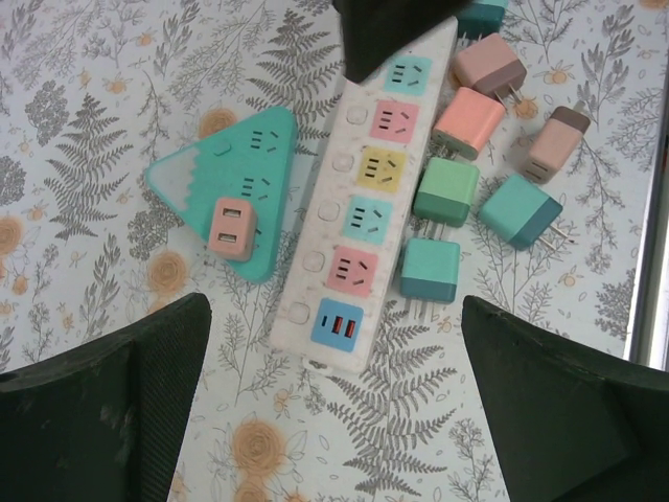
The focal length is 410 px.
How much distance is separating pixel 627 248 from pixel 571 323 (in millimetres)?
72

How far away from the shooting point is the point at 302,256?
0.325 meters

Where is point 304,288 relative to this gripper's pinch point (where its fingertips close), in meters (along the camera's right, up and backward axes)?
(-0.021, -0.010, -0.171)

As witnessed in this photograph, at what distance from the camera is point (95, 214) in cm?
40.5

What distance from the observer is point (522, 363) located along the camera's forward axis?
0.100 meters

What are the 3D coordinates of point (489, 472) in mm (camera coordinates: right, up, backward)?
(118, -163, -300)

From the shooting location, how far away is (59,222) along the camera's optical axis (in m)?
0.412

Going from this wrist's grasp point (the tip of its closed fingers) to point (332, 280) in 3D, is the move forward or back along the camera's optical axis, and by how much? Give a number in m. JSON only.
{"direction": "forward", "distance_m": 0.167}

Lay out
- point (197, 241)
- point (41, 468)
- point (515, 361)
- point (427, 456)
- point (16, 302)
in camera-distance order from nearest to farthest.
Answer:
point (41, 468), point (515, 361), point (427, 456), point (197, 241), point (16, 302)

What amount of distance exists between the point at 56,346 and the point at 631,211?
515 millimetres

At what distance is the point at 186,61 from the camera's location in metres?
0.416

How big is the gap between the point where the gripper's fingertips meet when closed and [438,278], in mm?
174

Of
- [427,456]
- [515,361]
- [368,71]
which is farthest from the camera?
[427,456]

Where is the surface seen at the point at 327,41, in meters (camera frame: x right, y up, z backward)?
(-0.003, 0.201, -0.389)

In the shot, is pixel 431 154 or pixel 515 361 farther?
pixel 431 154

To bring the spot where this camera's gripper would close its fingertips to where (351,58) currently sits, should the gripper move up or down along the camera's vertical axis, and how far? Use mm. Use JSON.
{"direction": "up", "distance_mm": 117}

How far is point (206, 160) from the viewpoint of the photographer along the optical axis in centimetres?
34.3

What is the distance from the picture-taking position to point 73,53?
0.447 meters

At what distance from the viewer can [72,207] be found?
412mm

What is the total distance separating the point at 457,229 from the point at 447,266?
0.146 ft

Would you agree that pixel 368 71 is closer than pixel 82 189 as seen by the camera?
Yes

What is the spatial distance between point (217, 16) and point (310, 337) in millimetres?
341

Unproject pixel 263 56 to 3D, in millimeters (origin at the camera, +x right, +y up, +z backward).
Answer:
(-65, 191, -399)

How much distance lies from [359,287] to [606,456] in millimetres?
245

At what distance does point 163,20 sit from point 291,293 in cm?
33.4

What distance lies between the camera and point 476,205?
335 mm

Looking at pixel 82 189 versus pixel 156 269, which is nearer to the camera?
pixel 156 269
